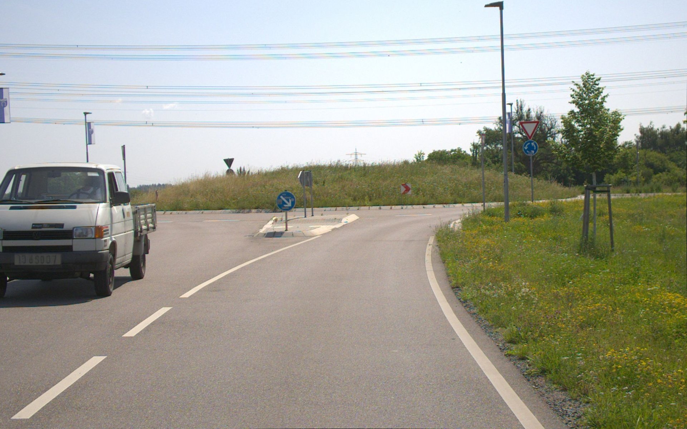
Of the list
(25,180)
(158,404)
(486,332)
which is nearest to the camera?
(158,404)

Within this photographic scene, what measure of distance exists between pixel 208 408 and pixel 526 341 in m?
4.20

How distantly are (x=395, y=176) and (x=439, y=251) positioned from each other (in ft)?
112

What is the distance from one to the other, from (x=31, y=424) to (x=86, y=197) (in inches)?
433

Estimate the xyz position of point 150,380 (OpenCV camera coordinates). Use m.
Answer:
(-1.51, 1.34, 9.69)

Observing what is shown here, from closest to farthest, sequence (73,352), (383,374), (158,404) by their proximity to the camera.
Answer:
(158,404) < (383,374) < (73,352)

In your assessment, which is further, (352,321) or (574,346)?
(352,321)

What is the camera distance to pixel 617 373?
29.7 feet

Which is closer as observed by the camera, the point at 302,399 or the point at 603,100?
the point at 302,399

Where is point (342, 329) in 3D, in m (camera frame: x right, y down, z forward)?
(0.01, 1.27, 13.04)

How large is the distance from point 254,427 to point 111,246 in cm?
994

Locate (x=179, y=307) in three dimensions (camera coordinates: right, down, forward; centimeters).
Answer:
(-203, 122, 1545)

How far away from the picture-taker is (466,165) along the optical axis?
67.6 metres

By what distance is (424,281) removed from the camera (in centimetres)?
1913

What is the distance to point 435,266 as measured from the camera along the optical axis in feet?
75.0

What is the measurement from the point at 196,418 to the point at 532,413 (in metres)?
2.25

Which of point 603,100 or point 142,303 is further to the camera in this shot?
point 603,100

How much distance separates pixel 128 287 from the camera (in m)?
18.6

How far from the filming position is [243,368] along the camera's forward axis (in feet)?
33.9

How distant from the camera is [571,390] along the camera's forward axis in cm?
915

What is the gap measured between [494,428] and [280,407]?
61.7 inches

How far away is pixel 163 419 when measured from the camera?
26.3 feet

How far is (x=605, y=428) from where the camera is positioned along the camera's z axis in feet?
25.2
